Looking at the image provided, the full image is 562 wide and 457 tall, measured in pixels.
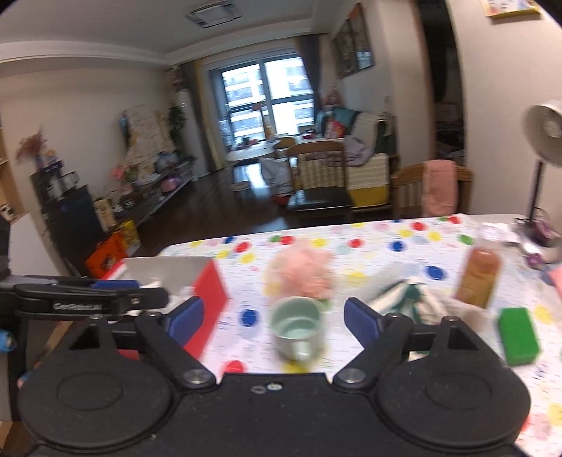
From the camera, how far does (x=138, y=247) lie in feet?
8.514

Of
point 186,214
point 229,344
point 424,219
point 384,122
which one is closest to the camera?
point 229,344

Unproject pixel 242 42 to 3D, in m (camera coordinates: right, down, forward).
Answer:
(-0.562, -3.333, 3.454)

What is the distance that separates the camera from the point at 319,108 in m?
4.334

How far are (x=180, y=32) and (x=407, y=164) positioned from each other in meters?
3.576

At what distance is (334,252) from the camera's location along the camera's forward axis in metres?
0.622

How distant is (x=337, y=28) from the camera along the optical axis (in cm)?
267.4

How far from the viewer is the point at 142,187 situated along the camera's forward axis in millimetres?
3086

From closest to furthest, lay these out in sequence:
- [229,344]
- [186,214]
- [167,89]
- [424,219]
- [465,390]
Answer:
1. [465,390]
2. [229,344]
3. [424,219]
4. [186,214]
5. [167,89]

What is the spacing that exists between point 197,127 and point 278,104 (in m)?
1.610

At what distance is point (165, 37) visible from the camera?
2736mm

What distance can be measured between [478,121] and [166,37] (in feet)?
13.259

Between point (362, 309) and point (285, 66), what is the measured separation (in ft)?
17.105

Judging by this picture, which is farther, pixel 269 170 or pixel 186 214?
pixel 186 214

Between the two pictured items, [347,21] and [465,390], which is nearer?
[465,390]

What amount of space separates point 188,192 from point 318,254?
13.184 ft

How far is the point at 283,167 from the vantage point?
8.505 feet

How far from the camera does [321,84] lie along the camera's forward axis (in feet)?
13.393

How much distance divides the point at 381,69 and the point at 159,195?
314.1cm

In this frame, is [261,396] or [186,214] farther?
[186,214]

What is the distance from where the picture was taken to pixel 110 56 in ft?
7.118

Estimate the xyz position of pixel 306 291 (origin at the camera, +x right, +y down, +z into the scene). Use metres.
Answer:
(0.055, 0.091, 0.465)

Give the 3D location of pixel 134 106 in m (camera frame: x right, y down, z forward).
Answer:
(-2.072, -1.975, 3.085)
